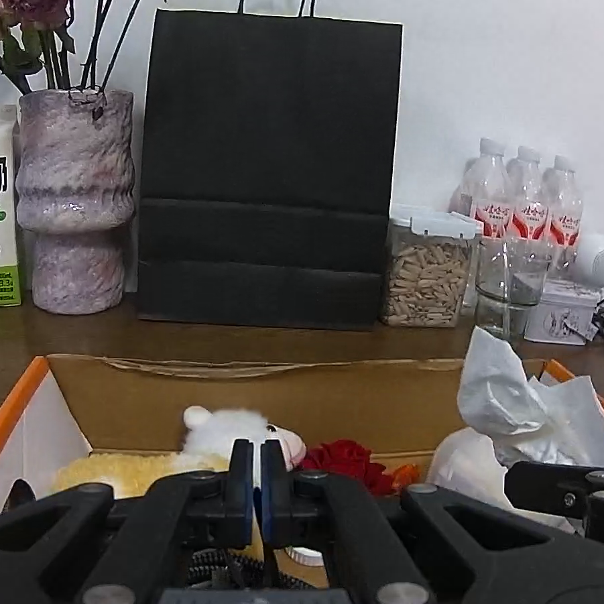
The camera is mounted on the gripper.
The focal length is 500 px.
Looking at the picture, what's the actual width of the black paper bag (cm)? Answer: 25.4 centimeters
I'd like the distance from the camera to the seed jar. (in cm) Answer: 52.7 centimeters
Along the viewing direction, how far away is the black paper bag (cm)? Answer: 48.3 centimeters
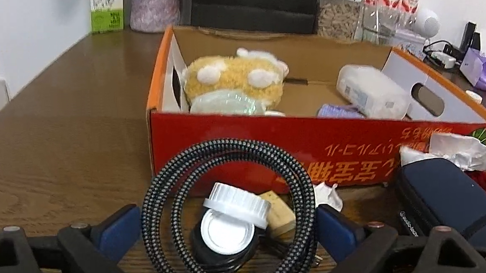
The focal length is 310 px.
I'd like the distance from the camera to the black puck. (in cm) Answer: 16.6 centimeters
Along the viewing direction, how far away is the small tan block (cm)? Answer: 20.2 centimeters
